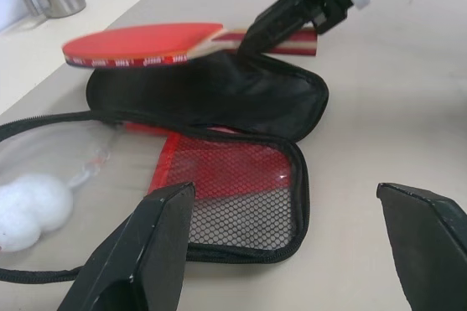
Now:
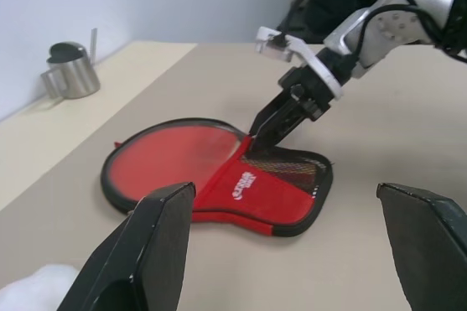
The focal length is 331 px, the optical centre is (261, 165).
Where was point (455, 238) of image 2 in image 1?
on the gripper
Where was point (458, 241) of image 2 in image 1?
on the gripper
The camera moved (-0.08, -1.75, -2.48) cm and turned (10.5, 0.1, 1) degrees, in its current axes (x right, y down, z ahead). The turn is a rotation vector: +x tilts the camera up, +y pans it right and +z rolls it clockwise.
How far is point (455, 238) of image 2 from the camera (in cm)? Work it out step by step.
In image 1: it moves with the camera, so can't triangulate
Depth ≈ 6.5 cm
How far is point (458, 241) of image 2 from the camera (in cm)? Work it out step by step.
In image 1: it moves with the camera, so can't triangulate
Depth ≈ 6.5 cm
